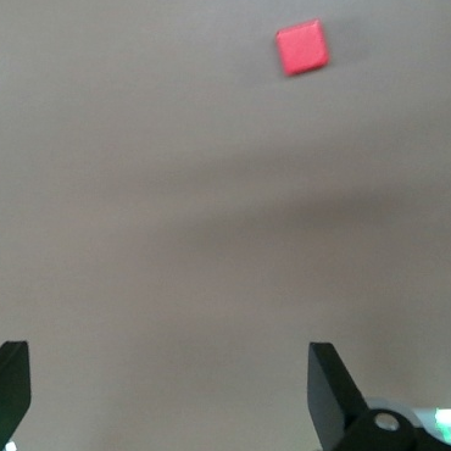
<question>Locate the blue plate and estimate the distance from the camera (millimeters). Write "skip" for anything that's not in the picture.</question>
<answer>skip</answer>
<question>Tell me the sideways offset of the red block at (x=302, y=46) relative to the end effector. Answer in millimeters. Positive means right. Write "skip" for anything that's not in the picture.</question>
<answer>122</answer>
